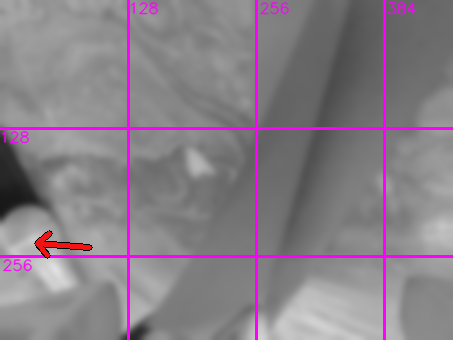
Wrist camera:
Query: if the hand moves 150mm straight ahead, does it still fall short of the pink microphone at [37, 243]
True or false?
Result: True
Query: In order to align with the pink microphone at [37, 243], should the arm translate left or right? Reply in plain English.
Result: Going by the photo, left.
